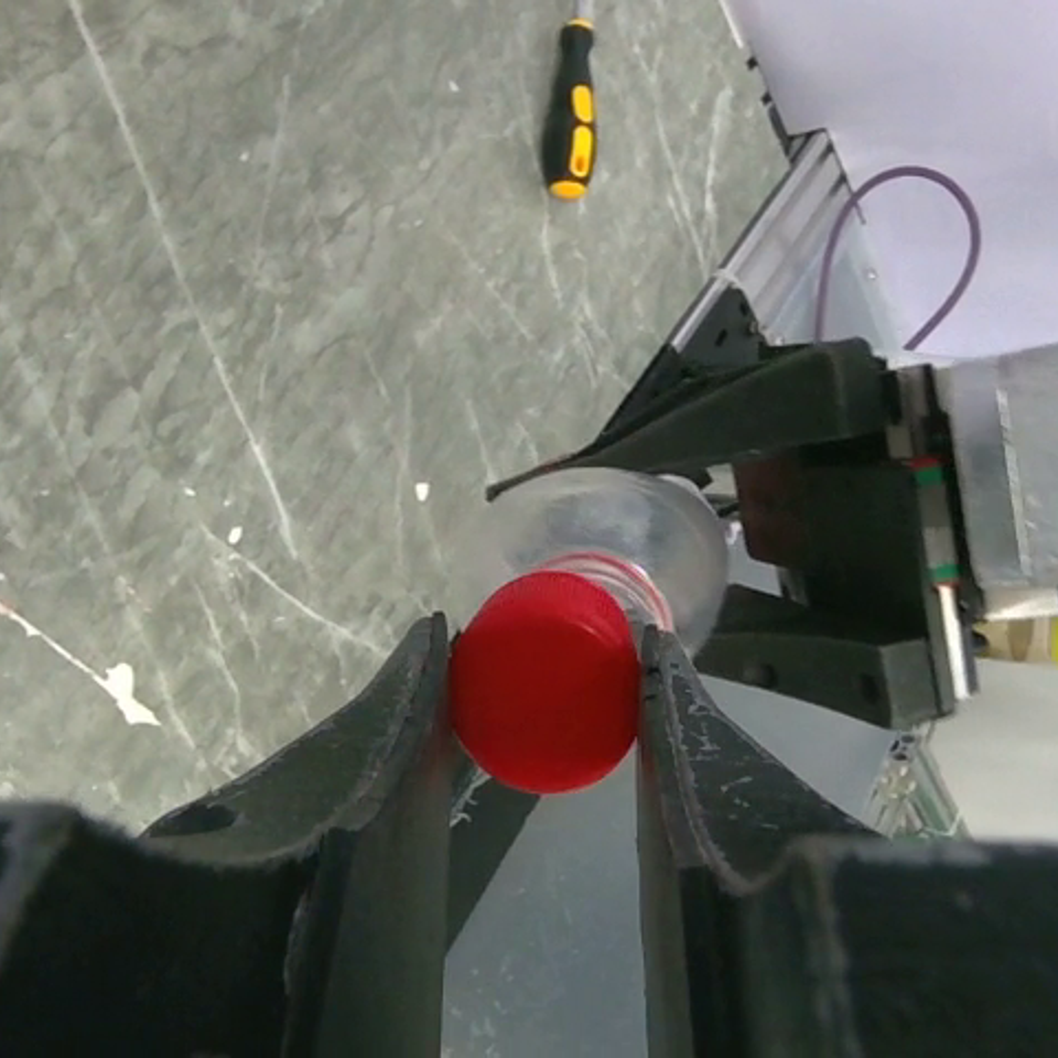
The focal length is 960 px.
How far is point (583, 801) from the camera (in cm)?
61.9
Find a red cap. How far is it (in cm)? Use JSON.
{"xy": [545, 660], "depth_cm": 13.0}
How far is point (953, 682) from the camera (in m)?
0.22
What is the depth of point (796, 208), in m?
0.76
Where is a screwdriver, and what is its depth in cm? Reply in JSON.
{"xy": [571, 93], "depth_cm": 55.0}
